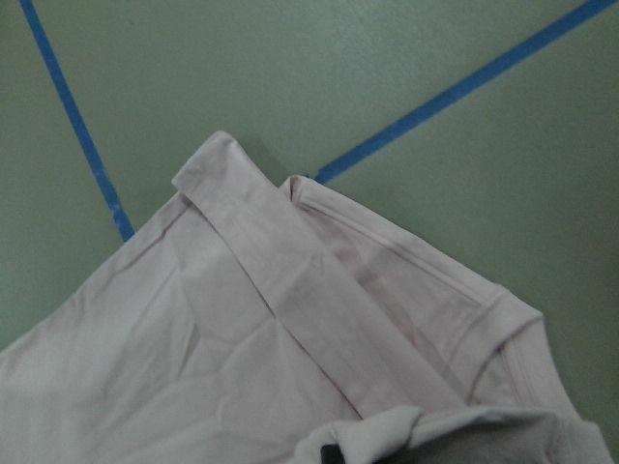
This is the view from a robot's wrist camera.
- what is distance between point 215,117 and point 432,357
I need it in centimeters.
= 21.8
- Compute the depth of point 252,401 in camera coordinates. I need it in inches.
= 11.0
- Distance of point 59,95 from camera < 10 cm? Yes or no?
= no
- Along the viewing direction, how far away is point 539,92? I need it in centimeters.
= 26.7
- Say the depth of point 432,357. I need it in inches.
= 10.1
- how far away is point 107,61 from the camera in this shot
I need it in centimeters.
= 35.6
